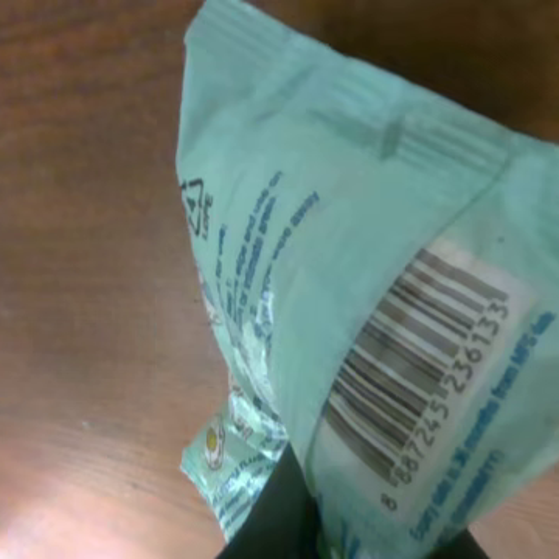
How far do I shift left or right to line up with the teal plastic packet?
Right by 15 millimeters
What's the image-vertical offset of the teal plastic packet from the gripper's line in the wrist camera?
Up by 45 millimeters
